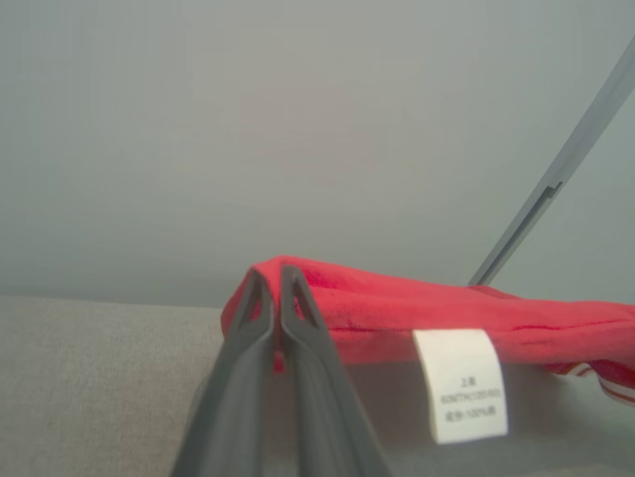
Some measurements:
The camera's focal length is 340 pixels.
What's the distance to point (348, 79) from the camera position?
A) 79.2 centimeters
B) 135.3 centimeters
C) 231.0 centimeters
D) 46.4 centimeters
D
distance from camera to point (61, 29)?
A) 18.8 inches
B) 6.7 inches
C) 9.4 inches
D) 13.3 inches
D
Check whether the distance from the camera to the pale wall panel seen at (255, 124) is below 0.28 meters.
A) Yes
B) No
B
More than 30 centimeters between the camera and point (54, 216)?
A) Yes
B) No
A
